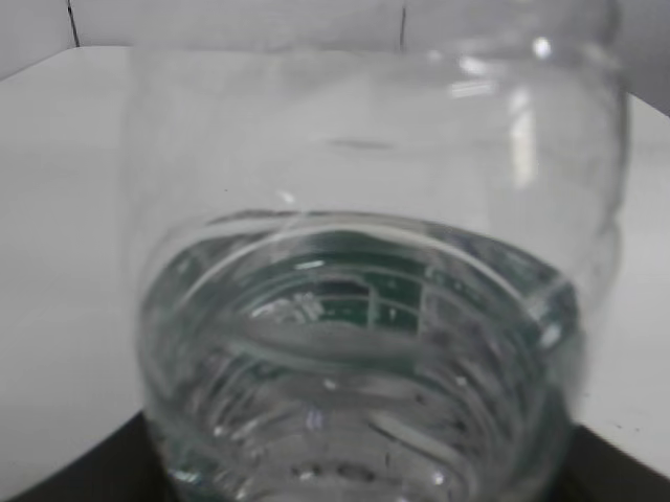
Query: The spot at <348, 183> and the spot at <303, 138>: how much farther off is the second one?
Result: 5.1 centimetres
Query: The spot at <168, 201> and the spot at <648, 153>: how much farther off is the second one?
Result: 6.1 centimetres
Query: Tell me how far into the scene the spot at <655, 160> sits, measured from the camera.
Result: 33.3 centimetres
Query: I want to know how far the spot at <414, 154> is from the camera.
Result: 35.1 centimetres
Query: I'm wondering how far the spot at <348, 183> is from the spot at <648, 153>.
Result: 20.2 centimetres
